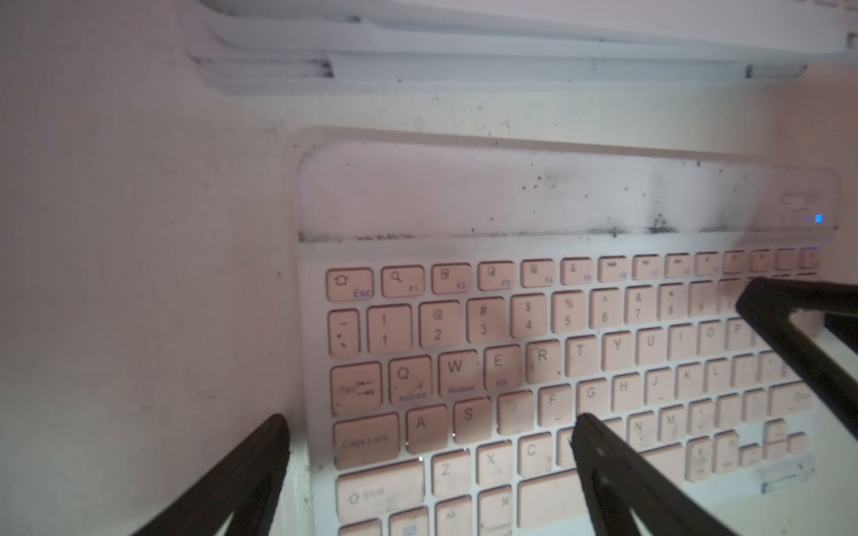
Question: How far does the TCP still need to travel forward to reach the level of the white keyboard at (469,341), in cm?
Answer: 2.5

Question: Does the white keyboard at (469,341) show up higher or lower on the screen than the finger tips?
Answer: higher

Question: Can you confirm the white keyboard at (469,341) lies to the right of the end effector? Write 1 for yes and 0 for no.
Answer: 1

